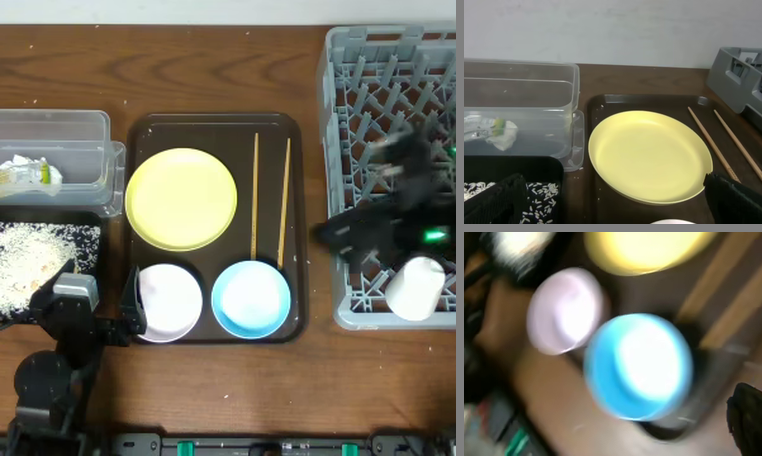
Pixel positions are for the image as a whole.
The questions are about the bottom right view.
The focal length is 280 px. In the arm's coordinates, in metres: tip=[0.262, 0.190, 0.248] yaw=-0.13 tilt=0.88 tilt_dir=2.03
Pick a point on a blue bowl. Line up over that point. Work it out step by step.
Blue bowl: pixel (639, 366)
Going straight down, the gripper lands at: (719, 393)
Gap right in the picture ≈ -0.093 m
Gap up in the picture ≈ 0.032 m
Picture right, in the arm's axes = (cos(yaw), sin(yaw)) = (cos(-0.13), sin(-0.13)) = (0.992, -0.130)
Picture up, in the arm's axes = (-sin(yaw), cos(yaw)) = (0.130, 0.992)
Move = gap right · picture right + gap up · picture up = -0.093 · (0.992, -0.130) + 0.032 · (0.130, 0.992) = (-0.088, 0.044) m
Target = tip + move = (0.262, 0.190) + (-0.088, 0.044) = (0.174, 0.234) m
Length of the move = √((-0.088)² + 0.044²) = 0.098 m
Lined up to begin with (within 0.02 m)? 0.098 ≥ 0.02, so no
